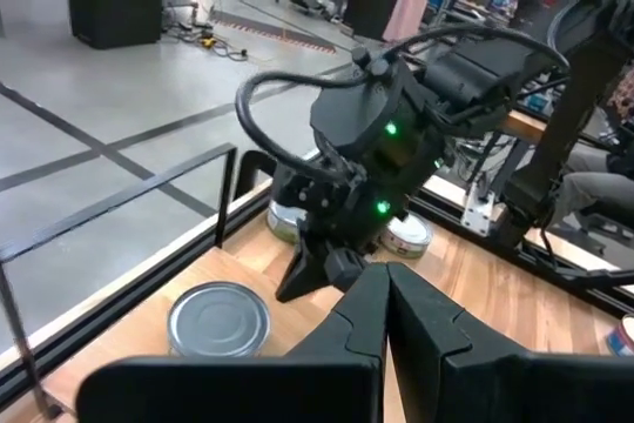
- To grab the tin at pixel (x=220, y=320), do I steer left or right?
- left
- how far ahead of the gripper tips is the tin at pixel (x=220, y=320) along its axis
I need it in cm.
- 16.1 centimeters
